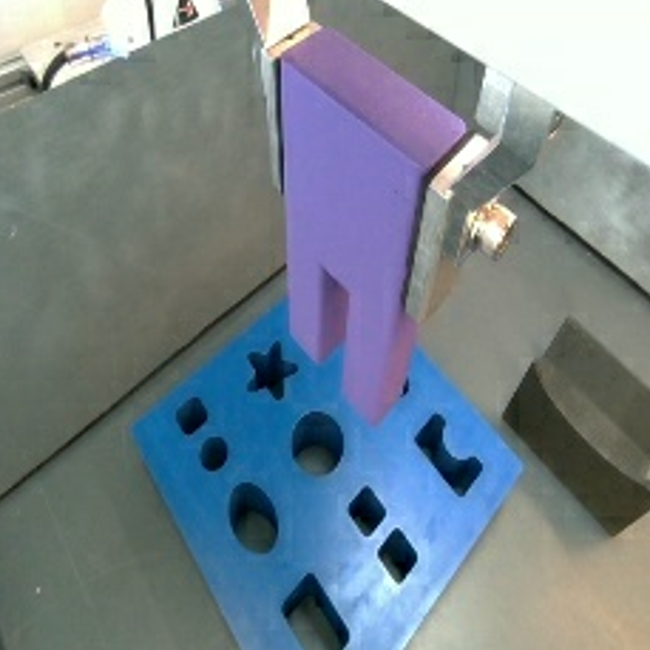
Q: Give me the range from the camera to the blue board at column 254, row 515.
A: ~14.8 in
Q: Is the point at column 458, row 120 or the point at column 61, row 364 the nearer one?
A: the point at column 458, row 120
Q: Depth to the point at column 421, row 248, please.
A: ~4.8 in
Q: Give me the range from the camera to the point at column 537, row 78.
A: ~2.8 in
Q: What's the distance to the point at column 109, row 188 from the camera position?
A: ~15.2 in
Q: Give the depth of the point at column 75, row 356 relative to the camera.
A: ~15.3 in
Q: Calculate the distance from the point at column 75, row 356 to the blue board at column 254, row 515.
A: ~7.4 in
